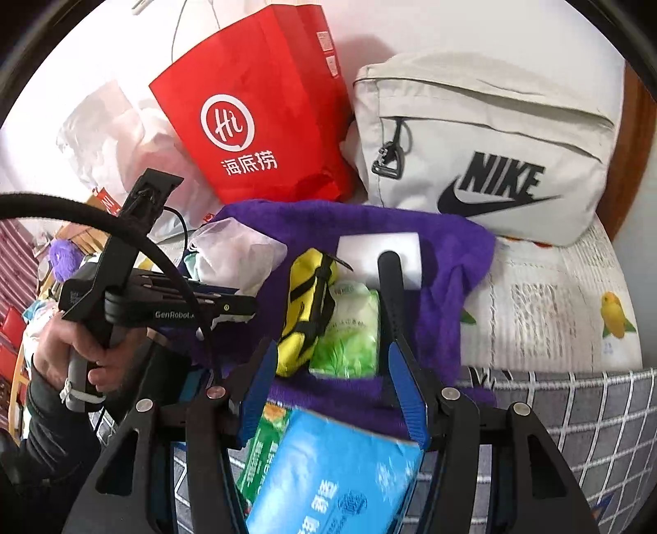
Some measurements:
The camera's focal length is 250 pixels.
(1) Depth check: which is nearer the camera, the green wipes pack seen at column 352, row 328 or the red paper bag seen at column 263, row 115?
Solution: Should be the green wipes pack.
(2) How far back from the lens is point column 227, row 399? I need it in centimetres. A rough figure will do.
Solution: 7 centimetres.
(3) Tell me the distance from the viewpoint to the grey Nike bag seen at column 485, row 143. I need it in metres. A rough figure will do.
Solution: The camera is 0.18 metres from the grey Nike bag seen at column 485, row 143.
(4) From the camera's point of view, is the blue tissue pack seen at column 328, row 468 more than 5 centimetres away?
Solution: Yes
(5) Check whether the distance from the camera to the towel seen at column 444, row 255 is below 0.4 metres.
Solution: Yes
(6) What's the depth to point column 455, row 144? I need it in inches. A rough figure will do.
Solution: Close to 8 inches.
